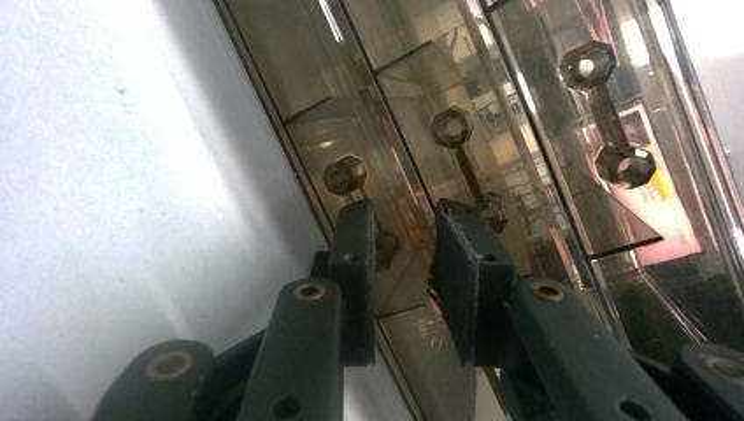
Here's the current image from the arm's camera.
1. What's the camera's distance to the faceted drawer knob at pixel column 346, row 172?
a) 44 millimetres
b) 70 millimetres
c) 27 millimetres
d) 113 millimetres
d
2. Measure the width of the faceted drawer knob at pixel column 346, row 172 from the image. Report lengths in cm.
1.3 centimetres
